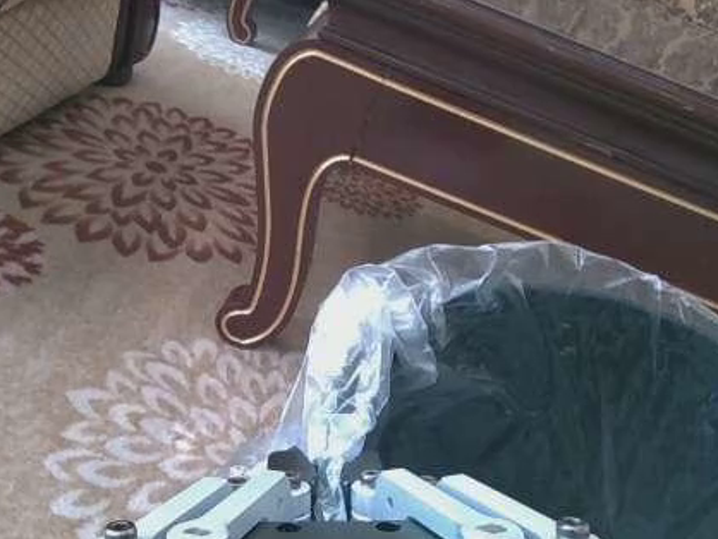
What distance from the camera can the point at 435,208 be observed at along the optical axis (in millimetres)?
1480

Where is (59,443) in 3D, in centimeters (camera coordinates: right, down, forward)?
(-31.1, 18.1, 66.3)

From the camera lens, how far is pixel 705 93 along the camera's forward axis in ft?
2.11

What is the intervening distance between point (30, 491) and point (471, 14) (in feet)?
1.98

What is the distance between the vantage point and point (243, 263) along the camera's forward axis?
1042 millimetres

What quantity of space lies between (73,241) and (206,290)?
0.666 ft

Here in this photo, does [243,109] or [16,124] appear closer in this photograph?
[16,124]

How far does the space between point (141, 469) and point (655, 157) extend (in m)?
0.60

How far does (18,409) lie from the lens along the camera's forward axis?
2.221 ft

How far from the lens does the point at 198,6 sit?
2.02 m

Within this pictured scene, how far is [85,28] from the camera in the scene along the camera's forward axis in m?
1.13

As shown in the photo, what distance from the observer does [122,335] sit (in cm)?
82.3

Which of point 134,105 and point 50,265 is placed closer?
point 50,265

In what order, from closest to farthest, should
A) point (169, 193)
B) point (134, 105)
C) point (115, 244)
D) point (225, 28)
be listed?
point (115, 244)
point (169, 193)
point (134, 105)
point (225, 28)

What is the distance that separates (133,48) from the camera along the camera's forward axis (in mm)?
1330

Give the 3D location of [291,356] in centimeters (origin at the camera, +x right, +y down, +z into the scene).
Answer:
(-9.4, 11.9, 91.4)

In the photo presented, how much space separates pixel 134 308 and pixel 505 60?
0.54m
